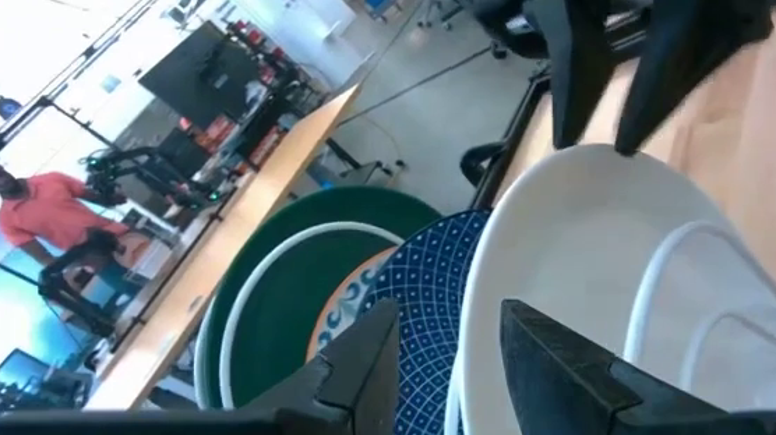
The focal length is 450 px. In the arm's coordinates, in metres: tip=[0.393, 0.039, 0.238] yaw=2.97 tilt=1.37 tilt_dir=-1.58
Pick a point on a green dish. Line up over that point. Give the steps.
Green dish: at (299, 283)
Spot straight below the gripper: below the image
Error right in the image ~ -0.136 m
Error up in the image ~ 0.148 m
Image right, in the arm's axes = (cos(yaw), sin(yaw)) = (cos(2.97), sin(2.97)) = (-0.985, 0.171)
Image up, in the arm's axes = (-sin(yaw), cos(yaw)) = (-0.171, -0.985)
Move = error right * image right + error up * image up = -0.136 * (-0.985, 0.171) + 0.148 * (-0.171, -0.985) = (0.109, -0.169) m
New position = tip + move = (0.393, 0.039) + (0.109, -0.169) = (0.502, -0.130) m
Length of the move = sqrt(0.109**2 + (-0.169)**2) = 0.201 m
Already lined up (within 0.02 m)? 0.201 >= 0.02, so no
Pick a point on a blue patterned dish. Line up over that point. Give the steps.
Blue patterned dish: at (423, 275)
Spot straight below the gripper: below the image
Error right in the image ~ -0.055 m
Error up in the image ~ 0.119 m
Image right, in the arm's axes = (cos(yaw), sin(yaw)) = (cos(2.97), sin(2.97)) = (-0.985, 0.171)
Image up, in the arm's axes = (-sin(yaw), cos(yaw)) = (-0.171, -0.985)
Move = error right * image right + error up * image up = -0.055 * (-0.985, 0.171) + 0.119 * (-0.171, -0.985) = (0.034, -0.127) m
New position = tip + move = (0.393, 0.039) + (0.034, -0.127) = (0.427, -0.088) m
Length of the move = sqrt(0.034**2 + (-0.127)**2) = 0.131 m
Already lined up (within 0.02 m)? 0.131 >= 0.02, so no
